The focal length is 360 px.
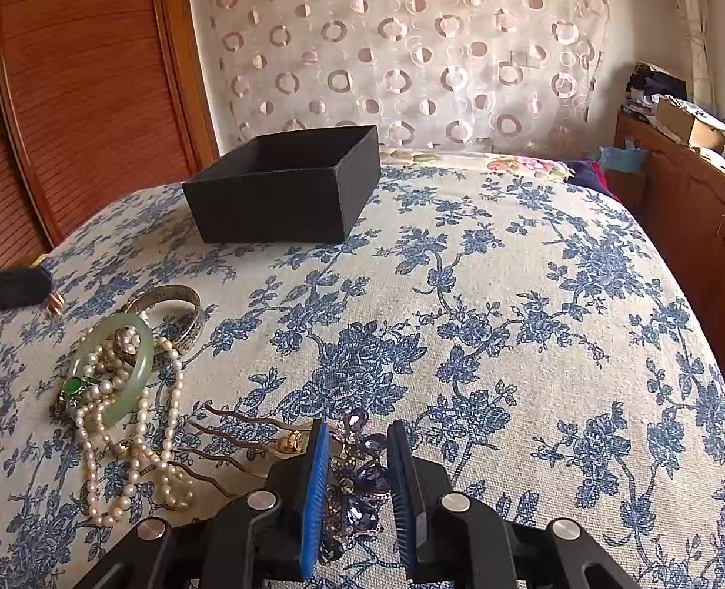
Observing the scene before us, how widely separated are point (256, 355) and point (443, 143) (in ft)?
6.840

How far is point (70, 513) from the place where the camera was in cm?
10.4

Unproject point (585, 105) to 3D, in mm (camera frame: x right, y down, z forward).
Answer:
(1228, -1108, 1546)

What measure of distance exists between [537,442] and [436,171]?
0.976ft

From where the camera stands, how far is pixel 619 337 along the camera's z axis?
0.531 feet

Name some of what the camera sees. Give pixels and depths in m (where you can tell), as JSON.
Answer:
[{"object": "patterned curtain", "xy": [419, 53], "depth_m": 1.659}, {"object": "green gem pendant", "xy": [76, 386], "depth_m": 0.151}, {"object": "wooden headboard", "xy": [84, 94]}, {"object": "blue-flowered bedspread", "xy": [507, 311], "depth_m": 0.185}, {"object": "open black box", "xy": [272, 211], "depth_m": 0.248}]

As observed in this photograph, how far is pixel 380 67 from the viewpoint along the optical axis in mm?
1757

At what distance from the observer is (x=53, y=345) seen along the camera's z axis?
20.3 centimetres

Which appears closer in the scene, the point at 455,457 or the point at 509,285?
the point at 455,457

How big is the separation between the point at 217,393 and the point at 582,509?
0.547 feet

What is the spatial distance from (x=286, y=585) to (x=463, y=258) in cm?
20.3

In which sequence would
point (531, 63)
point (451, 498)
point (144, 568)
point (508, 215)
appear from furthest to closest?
point (531, 63) > point (508, 215) > point (451, 498) > point (144, 568)

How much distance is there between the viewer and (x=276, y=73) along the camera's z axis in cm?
186.4

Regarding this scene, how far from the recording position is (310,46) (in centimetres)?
173.0

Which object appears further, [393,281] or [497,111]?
[497,111]

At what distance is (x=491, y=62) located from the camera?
5.218ft

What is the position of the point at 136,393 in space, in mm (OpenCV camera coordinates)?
(-112, 45, 149)

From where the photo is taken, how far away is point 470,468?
11.9 centimetres
